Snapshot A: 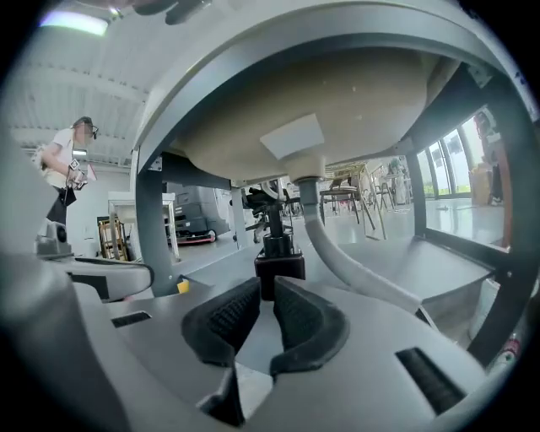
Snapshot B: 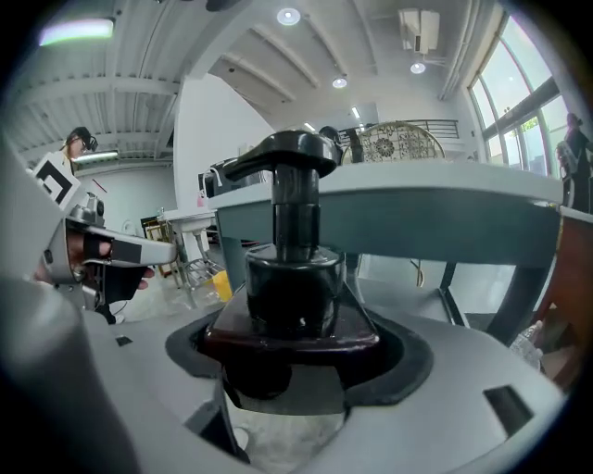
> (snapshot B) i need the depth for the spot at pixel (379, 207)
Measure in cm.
It's about 14.1 centimetres away.
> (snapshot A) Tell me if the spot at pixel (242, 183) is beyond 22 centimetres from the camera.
Yes.
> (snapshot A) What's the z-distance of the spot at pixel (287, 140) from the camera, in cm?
The camera is 17.8 centimetres from the spot at pixel (287, 140).
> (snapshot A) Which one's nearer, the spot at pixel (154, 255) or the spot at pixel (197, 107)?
It's the spot at pixel (197, 107).
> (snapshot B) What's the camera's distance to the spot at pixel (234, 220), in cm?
It's about 31.3 centimetres away.
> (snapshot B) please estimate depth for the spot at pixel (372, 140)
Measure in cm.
Its depth is about 47.2 centimetres.
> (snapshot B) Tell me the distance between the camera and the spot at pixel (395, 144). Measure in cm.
Somewhere near 43.0 centimetres.
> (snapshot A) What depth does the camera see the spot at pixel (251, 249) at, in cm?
The spot at pixel (251, 249) sits about 48.6 centimetres away.
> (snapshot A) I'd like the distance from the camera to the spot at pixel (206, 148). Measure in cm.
I'd estimate 19.2 centimetres.
